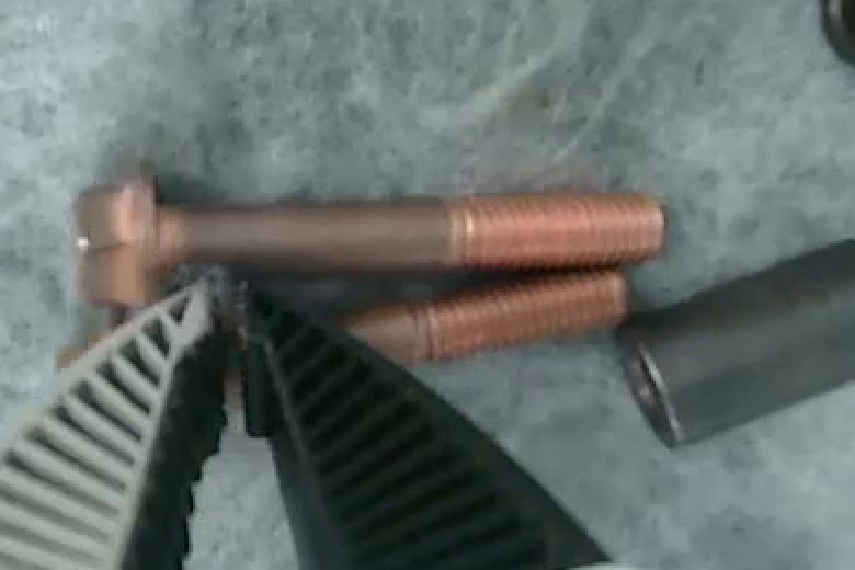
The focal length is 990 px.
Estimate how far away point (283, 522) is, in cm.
14.1
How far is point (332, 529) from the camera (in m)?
0.087
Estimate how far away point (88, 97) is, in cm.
12.6
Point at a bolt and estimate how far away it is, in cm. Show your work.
Location: (130, 242)
Edges: (77, 247), (650, 197)
Size in the image = √((650 − 77)² + (247 − 197)²) = 575 px
Physical size ≈ 7.4 cm
Distance from the camera = focal length × physical size / size in the image = 990 × 7.4 / 575 = 12.7 cm
